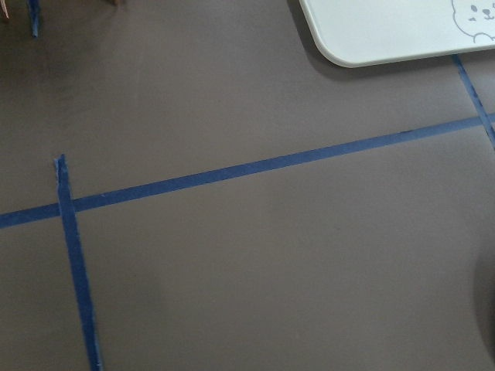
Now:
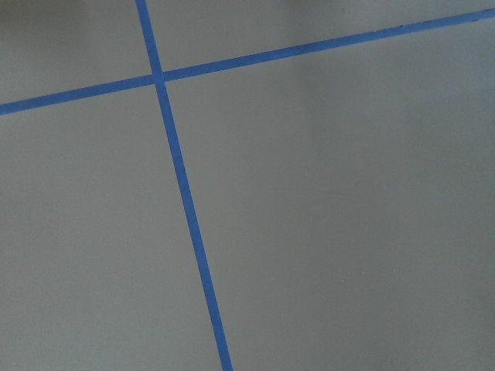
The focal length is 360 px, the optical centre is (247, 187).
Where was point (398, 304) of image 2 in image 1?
out of view
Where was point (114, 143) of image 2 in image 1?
out of view
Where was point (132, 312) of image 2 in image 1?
out of view
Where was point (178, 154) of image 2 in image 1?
out of view
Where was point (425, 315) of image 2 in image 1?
out of view
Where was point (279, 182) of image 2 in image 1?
out of view
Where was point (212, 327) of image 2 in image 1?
out of view
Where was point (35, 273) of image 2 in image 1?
out of view
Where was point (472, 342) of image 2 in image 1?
out of view
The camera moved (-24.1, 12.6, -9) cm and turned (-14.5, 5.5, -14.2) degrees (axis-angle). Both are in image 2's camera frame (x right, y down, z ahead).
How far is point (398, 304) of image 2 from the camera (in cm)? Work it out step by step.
Same point in image 1: out of view, so can't triangulate
Depth ≈ 38.1 cm
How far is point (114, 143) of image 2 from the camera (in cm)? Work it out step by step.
Same point in image 1: out of view, so can't triangulate
Depth ≈ 35.2 cm
